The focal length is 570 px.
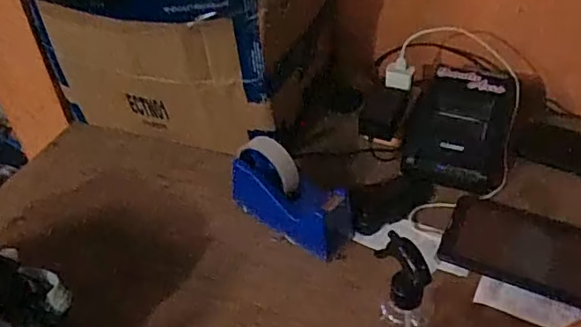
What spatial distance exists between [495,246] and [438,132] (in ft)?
0.596

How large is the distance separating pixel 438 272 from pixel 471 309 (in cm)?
5.6

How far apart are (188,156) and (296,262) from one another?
253 mm

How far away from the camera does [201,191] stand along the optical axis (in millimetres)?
779

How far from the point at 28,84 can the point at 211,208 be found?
0.395m

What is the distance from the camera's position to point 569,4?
0.833 m

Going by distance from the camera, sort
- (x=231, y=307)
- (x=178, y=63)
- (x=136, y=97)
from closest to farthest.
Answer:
(x=231, y=307) → (x=178, y=63) → (x=136, y=97)

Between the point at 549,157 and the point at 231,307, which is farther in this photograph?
the point at 549,157

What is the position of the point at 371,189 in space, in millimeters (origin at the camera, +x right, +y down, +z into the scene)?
(107, 34, 742)

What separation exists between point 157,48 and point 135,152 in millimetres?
190

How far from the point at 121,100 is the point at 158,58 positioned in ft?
0.452

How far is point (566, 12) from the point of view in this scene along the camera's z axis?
85.1 cm

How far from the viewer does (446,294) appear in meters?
0.633

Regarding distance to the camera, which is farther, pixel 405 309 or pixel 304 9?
pixel 304 9

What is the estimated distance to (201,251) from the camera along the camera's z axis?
0.718 metres

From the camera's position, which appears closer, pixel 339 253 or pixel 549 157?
pixel 339 253

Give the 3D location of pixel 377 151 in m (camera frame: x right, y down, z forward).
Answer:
(0.122, -0.017, 0.796)

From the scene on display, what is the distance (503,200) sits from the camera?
0.722 meters

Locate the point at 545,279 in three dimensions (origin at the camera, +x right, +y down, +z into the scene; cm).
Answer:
(29.1, 13.3, 64.7)

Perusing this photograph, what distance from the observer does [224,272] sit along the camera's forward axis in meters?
0.667

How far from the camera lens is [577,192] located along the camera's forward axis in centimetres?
72.1

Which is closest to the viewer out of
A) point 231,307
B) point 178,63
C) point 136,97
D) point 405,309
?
point 405,309

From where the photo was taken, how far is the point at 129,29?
68.5cm
